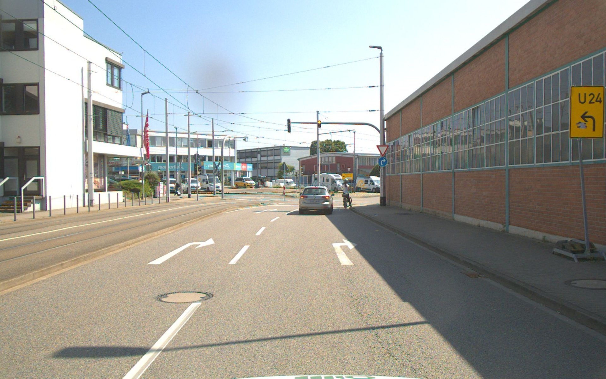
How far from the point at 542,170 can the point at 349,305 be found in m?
7.74

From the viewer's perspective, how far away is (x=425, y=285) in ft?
26.1

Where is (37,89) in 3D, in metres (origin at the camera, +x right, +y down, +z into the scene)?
(-16.63, -5.70, 31.33)

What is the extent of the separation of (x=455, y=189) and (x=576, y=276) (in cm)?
1130

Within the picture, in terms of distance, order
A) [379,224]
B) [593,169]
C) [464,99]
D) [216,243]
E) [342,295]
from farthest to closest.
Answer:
[379,224], [464,99], [216,243], [593,169], [342,295]

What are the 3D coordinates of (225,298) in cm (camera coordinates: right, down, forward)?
(-113, 146, 694)

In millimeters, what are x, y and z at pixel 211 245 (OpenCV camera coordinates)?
(-2458, 1439, 13002)

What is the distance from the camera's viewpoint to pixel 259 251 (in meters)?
11.9

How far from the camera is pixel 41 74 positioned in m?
28.7

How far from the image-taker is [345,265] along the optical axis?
32.6ft

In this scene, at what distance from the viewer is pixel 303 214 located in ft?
89.4

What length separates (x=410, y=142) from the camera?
88.3 ft

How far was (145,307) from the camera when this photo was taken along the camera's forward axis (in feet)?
21.3

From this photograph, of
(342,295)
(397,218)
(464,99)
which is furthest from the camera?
(397,218)

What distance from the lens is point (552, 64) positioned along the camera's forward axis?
38.1ft

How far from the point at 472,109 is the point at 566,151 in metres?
6.12

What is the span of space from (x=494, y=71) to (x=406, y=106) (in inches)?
490

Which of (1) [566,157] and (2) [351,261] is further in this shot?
(1) [566,157]

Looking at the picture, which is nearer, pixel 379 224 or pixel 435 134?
pixel 379 224

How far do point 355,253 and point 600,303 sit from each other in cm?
613

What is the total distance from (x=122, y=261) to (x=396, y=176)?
2225 centimetres

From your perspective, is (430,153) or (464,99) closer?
(464,99)

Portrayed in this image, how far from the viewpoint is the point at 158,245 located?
42.8 feet
